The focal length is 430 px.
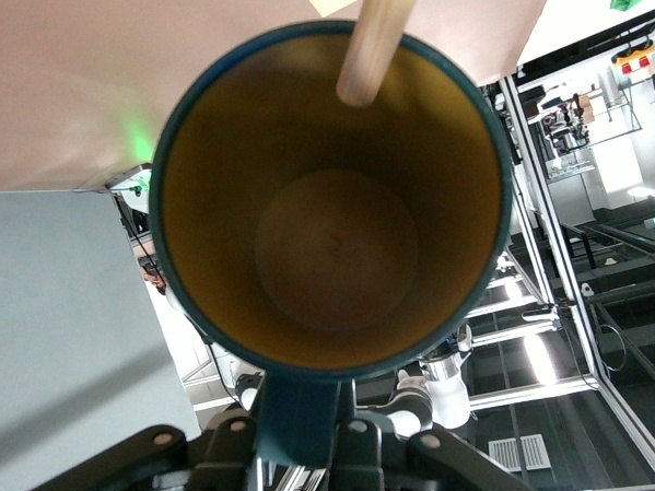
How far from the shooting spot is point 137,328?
1.884 m

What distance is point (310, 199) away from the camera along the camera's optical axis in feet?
0.593

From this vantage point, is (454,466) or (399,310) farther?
(399,310)

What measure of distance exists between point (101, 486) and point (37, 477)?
1698 millimetres

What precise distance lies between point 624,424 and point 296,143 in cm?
149.6

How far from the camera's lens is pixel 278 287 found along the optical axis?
177mm

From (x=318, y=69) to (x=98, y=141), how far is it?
834 millimetres

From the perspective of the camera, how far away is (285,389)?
0.119 m

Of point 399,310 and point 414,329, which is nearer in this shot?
point 414,329

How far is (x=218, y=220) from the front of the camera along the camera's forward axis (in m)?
0.143

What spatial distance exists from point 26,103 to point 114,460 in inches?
25.75

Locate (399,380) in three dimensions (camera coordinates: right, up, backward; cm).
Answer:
(16.7, -31.1, -97.3)

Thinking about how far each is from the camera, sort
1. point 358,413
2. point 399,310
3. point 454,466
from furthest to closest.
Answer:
point 399,310 → point 358,413 → point 454,466

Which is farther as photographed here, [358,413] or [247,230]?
[247,230]

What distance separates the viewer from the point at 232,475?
91 mm

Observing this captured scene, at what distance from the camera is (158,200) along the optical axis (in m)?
0.108

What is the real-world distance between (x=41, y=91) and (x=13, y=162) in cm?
27.2

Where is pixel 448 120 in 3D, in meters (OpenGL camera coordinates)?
(0.032, 0.033, -0.113)

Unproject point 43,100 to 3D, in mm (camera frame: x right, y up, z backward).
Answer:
(-397, 203, -595)

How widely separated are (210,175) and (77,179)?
1028mm

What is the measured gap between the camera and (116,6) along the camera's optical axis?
45.8 cm

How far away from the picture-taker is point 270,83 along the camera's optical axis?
0.393 feet

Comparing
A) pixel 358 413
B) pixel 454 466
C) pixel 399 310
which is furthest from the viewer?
pixel 399 310
